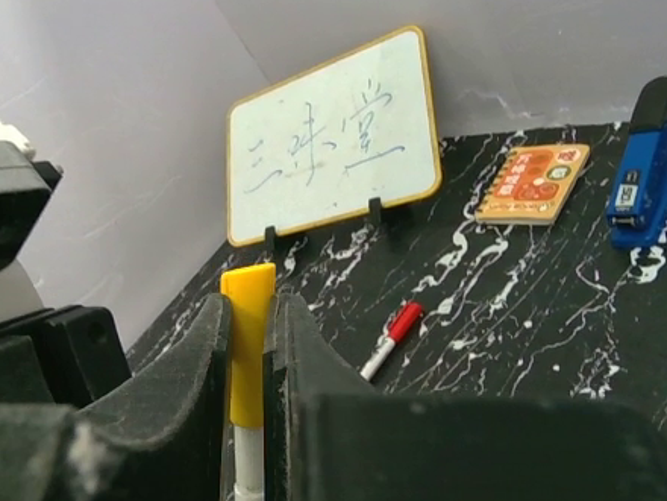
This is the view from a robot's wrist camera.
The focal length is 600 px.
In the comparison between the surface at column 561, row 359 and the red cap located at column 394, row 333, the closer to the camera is the surface at column 561, row 359.
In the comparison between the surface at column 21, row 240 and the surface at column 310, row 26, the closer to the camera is the surface at column 21, row 240.
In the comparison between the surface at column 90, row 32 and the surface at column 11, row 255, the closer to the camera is the surface at column 11, row 255.
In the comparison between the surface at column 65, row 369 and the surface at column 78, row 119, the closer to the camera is the surface at column 65, row 369.
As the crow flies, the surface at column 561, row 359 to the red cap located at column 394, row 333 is fourteen centimetres.
